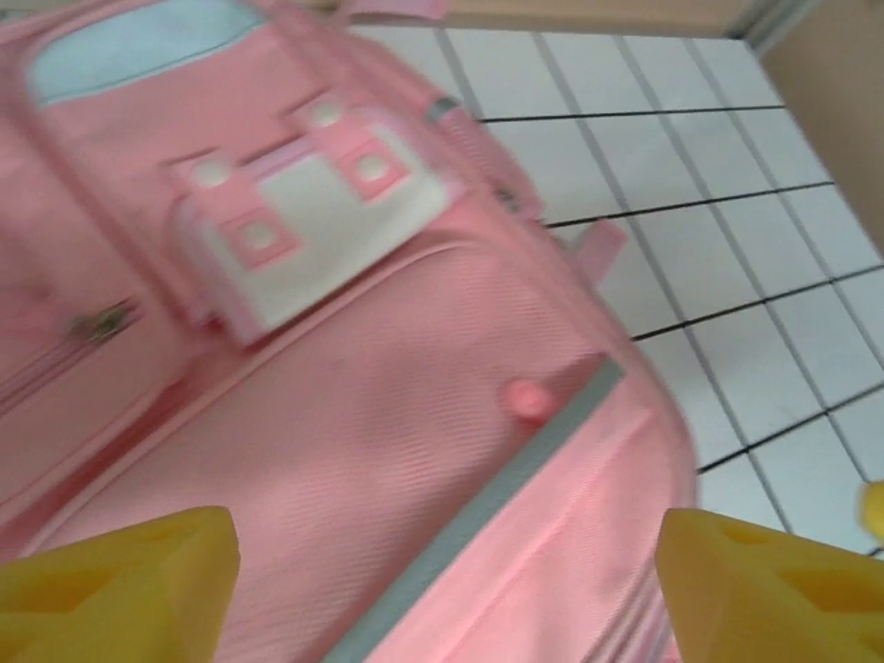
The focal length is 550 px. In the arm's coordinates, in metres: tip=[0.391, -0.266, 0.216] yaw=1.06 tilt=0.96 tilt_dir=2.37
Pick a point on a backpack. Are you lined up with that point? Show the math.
Backpack: at (293, 304)
Going straight down, the gripper lands at: (333, 565)
Error right in the picture ≈ -0.025 m
Error up in the picture ≈ 0.092 m
Picture right, in the arm's axes = (cos(yaw), sin(yaw)) = (cos(1.06), sin(1.06)) = (0.489, 0.872)
Picture up, in the arm's axes = (-sin(yaw), cos(yaw)) = (-0.872, 0.489)
Move = error right * picture right + error up * picture up = -0.025 * (0.489, 0.872) + 0.092 * (-0.872, 0.489) = (-0.092, 0.023) m
Goal = tip + move = (0.391, -0.266) + (-0.092, 0.023) = (0.299, -0.243) m
Distance to move = sqrt((-0.092)^2 + 0.023^2) = 0.095 m
Lined up (within 0.02 m)? 0.095 >= 0.02, so no
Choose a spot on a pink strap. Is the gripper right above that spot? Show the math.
Pink strap: at (602, 241)
Going straight down, the gripper lands at: (333, 565)
Error right in the picture ≈ 0.201 m
Error up in the picture ≈ 0.240 m
Picture right, in the arm's axes = (cos(yaw), sin(yaw)) = (cos(1.06), sin(1.06)) = (0.489, 0.872)
Picture up, in the arm's axes = (-sin(yaw), cos(yaw)) = (-0.872, 0.489)
Move = error right * picture right + error up * picture up = 0.201 * (0.489, 0.872) + 0.240 * (-0.872, 0.489) = (-0.111, 0.293) m
Goal = tip + move = (0.391, -0.266) + (-0.111, 0.293) = (0.280, 0.027) m
Distance to move = sqrt((-0.111)^2 + 0.293^2) = 0.313 m
Lined up (within 0.02 m)? 0.313 >= 0.02, so no
